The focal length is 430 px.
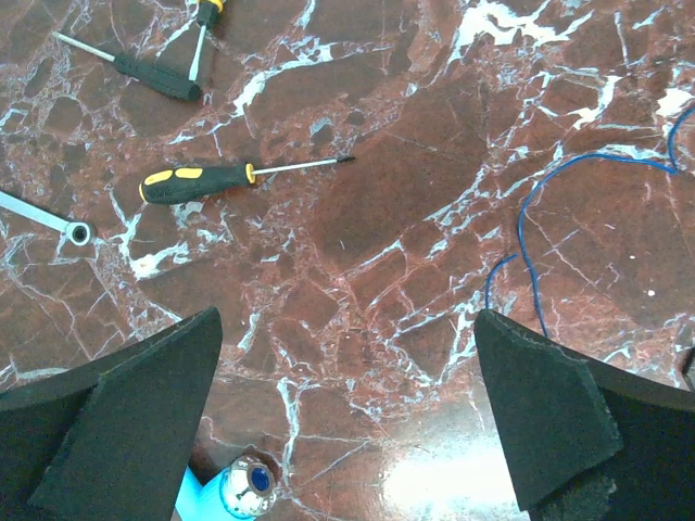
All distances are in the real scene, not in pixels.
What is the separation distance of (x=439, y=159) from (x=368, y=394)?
0.170m

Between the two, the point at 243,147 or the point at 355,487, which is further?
the point at 243,147

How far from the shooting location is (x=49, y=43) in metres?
0.356

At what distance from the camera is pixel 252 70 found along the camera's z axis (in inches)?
12.63

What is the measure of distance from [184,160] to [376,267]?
6.74 inches

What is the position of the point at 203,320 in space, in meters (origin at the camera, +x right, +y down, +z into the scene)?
(-0.044, 0.018, 0.130)

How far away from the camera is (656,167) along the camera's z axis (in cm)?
26.7

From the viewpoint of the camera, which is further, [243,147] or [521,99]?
[243,147]

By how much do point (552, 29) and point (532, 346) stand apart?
0.874 ft

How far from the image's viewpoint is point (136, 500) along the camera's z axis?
9.5 centimetres

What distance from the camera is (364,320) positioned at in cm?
29.6

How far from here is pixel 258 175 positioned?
315 mm

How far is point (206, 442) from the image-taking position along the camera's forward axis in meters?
0.313

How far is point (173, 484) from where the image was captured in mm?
112

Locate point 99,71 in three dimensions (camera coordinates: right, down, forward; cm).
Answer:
(-20.5, -15.7, 34.5)

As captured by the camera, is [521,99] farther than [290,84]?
No

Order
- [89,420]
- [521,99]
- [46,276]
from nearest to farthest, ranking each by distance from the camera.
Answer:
1. [89,420]
2. [521,99]
3. [46,276]

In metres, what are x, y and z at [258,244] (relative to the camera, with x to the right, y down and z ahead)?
(-0.066, -0.013, 0.313)

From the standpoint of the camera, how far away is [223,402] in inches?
12.29

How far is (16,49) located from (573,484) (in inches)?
19.19

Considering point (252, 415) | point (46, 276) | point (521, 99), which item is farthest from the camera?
point (46, 276)

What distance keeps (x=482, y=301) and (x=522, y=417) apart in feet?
0.578

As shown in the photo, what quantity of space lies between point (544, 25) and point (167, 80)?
272 millimetres
